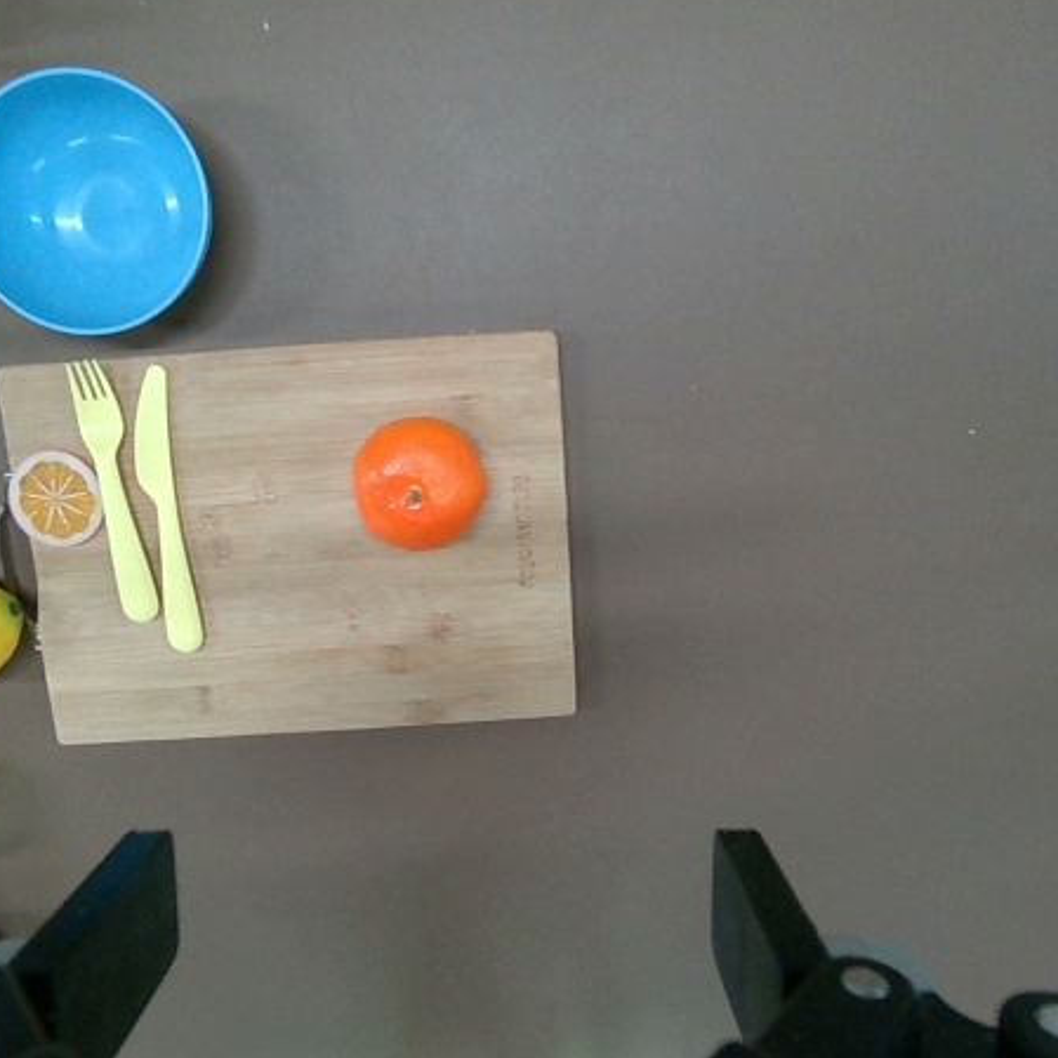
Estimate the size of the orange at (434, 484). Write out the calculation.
Real size ≈ 7.2 cm
Edge pixels: (354, 484), (486, 484)
Size in pixels = 486 - 354 = 132 px
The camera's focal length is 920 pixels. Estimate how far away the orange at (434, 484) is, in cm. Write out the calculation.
Distance = focal length × real size / size in pixels = 920 × 7.2 / 132 = 50.2 cm
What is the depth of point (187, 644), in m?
0.559
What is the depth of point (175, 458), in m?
0.541
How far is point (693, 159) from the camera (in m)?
0.527
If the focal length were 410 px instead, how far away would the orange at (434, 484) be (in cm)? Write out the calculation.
Distance = focal length × real size / size in pixels = 410 × 7.2 / 132 = 22.4 cm
